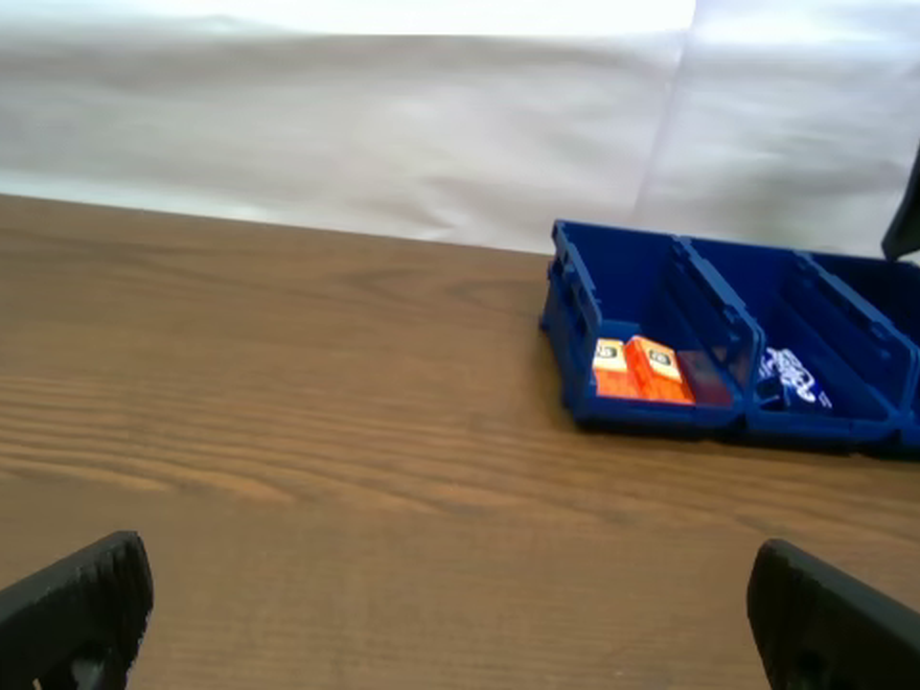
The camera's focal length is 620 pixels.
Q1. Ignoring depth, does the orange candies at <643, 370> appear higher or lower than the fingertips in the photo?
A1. Higher.

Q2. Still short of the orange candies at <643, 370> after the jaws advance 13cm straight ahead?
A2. Yes.

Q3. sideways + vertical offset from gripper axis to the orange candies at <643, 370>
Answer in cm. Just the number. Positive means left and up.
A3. [-12.6, -12.0]

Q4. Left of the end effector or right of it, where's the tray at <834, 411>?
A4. right

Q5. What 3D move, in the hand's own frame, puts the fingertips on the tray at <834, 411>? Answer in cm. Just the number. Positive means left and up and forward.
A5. [-25.7, -14.7, 28.7]

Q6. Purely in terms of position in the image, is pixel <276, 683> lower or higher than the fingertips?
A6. Lower.

